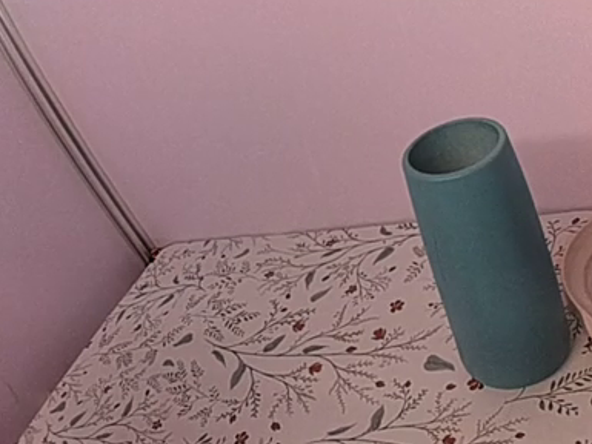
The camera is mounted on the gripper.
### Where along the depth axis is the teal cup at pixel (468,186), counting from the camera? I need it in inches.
11.9 in

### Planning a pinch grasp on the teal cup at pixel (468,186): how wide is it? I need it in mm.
82 mm

